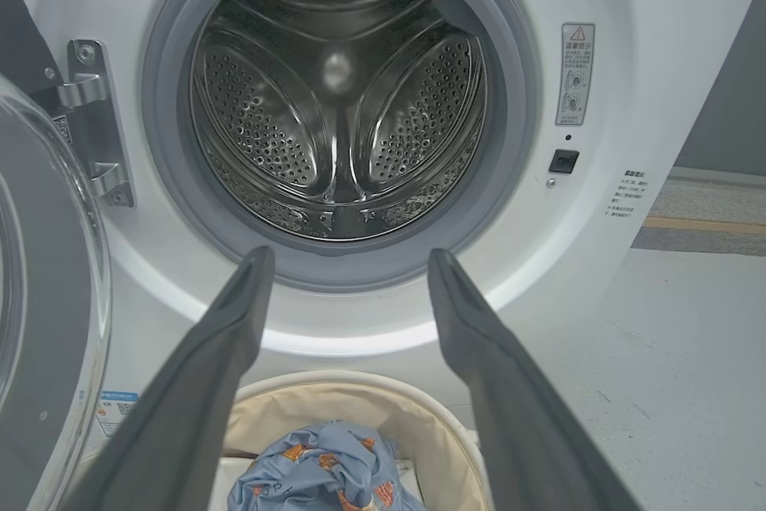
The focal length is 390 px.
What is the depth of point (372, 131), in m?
0.639
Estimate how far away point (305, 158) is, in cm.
65.4
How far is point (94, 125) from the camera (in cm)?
29.7
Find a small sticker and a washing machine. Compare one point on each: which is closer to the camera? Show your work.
Small sticker: at (577, 32), depth ≈ 29.2 cm
Washing machine: at (359, 104), depth ≈ 62.9 cm
Comparison: 29.2 < 62.9
Answer: small sticker
